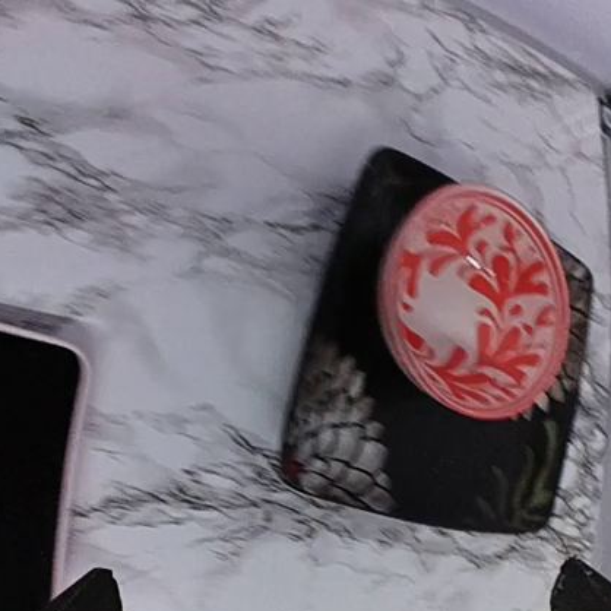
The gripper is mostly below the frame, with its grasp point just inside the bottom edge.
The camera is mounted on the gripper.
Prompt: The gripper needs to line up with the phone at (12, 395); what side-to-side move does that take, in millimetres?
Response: 145mm to the left

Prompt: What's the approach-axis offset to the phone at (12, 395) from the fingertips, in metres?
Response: Roughly 0.106m

